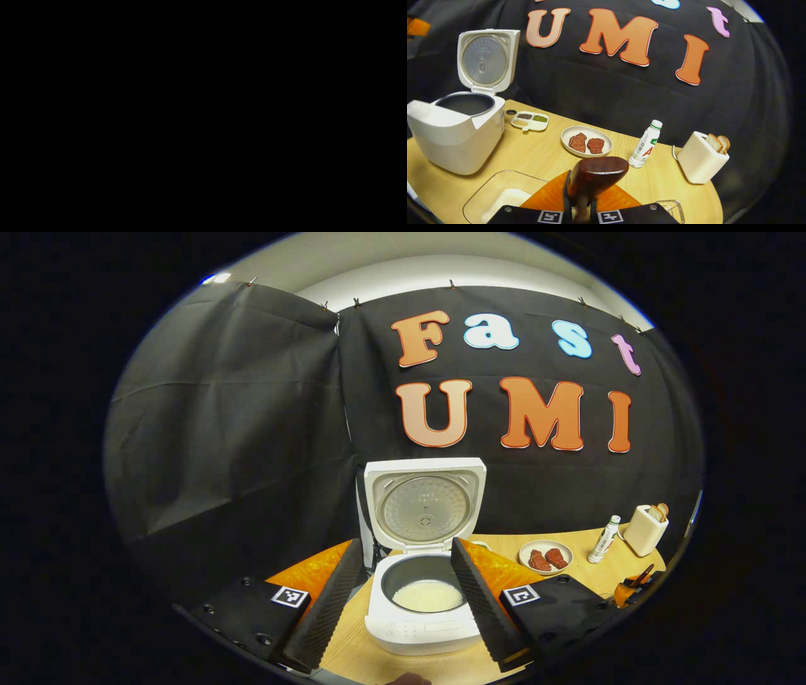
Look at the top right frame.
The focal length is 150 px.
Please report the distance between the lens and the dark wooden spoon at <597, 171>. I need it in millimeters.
The dark wooden spoon at <597, 171> sits about 71 mm away.
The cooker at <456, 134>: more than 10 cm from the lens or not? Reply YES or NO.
YES
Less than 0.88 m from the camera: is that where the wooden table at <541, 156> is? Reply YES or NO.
YES
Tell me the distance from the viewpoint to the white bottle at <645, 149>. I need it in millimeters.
Estimated at 449 mm.
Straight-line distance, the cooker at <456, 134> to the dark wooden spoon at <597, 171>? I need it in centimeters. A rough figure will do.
Straight line: 26 cm.
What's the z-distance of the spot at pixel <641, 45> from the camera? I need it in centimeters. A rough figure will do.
Approximately 63 cm.
